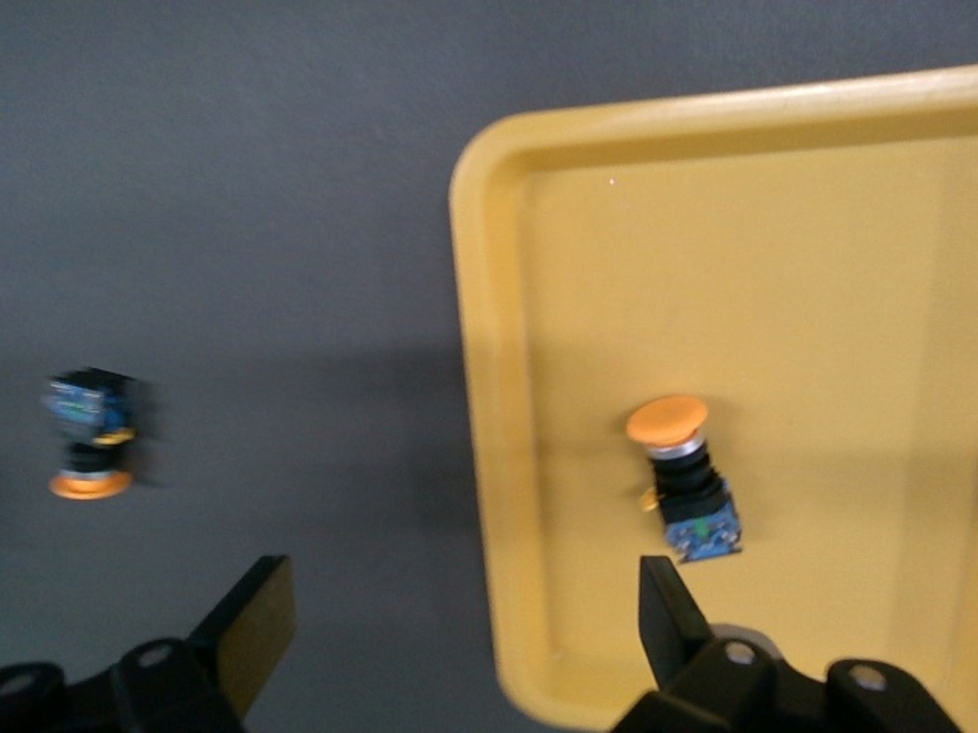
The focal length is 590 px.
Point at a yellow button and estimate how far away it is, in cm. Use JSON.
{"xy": [663, 423], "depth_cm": 28.0}
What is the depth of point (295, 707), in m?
0.43
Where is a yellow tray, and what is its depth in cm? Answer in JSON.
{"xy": [761, 252], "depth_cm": 27.4}
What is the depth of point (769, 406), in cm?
29.3
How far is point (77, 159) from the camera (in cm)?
34.2
